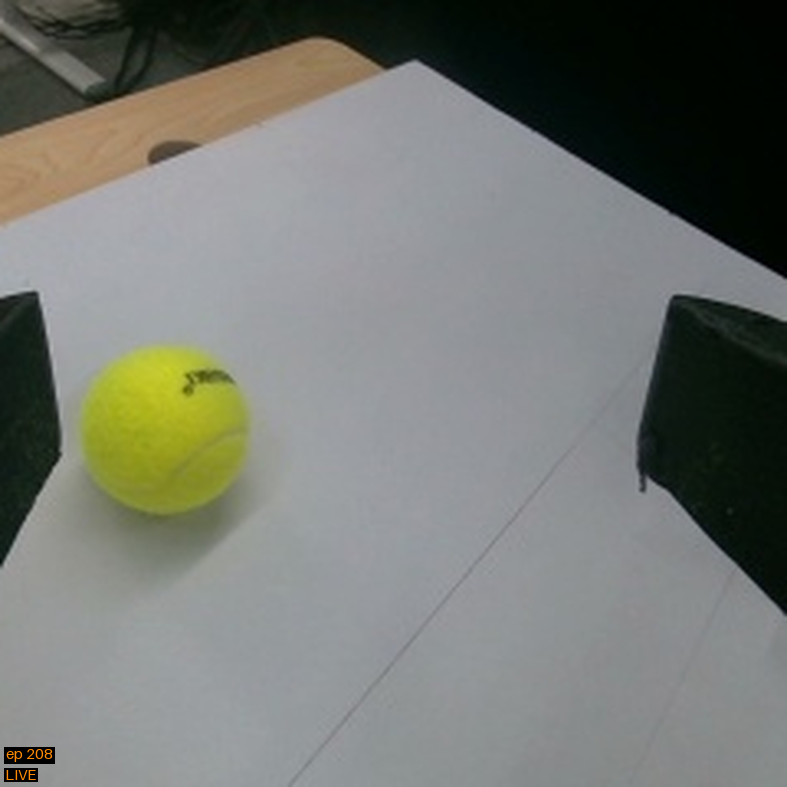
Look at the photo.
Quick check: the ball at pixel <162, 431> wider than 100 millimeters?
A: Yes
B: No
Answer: B
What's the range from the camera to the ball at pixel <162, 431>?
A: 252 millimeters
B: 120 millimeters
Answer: A
